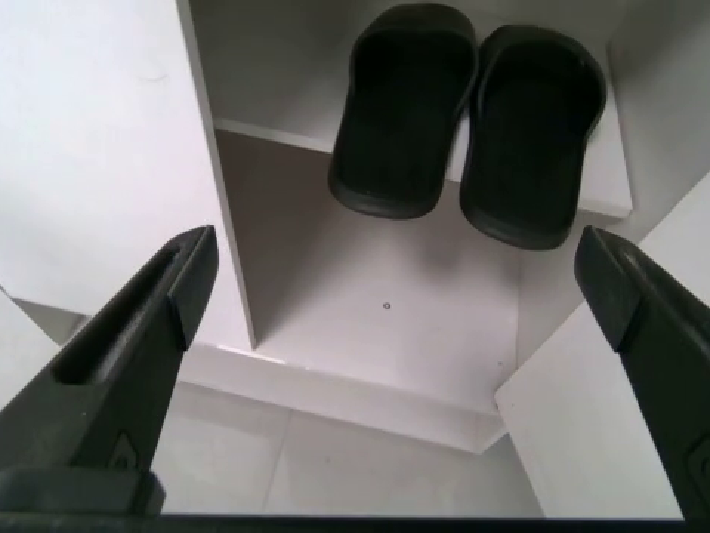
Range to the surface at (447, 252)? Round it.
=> About 52 cm.
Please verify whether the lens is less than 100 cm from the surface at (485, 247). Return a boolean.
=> True
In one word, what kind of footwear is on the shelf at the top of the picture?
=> Slippers
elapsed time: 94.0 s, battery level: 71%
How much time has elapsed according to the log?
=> 94.0 s
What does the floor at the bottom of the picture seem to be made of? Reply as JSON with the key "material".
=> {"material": "tile"}
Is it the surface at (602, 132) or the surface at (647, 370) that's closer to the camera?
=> Going with the surface at (647, 370).
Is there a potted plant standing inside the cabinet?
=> No, there isn't.
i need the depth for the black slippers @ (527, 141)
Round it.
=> Roughly 31 cm from the viewpoint.
